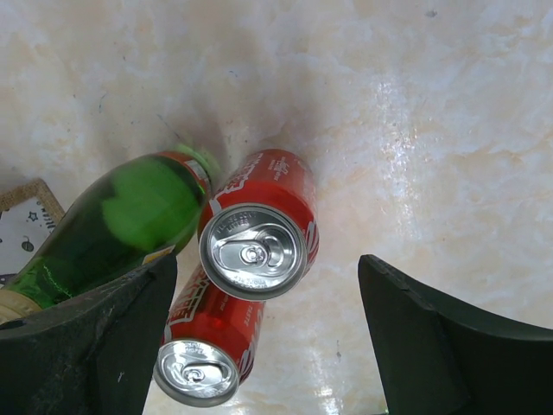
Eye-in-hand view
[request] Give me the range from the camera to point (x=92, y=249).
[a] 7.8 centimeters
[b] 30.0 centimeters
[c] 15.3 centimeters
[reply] [c]
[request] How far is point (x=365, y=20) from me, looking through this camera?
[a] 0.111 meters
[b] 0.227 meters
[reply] [b]
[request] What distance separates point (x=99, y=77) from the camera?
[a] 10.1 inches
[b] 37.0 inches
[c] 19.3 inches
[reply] [a]
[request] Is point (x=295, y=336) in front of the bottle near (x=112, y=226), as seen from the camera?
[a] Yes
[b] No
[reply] [b]
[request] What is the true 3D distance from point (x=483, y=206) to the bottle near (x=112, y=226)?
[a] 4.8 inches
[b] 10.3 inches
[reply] [b]
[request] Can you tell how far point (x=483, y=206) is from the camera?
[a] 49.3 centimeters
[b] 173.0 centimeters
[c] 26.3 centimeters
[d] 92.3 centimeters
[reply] [c]
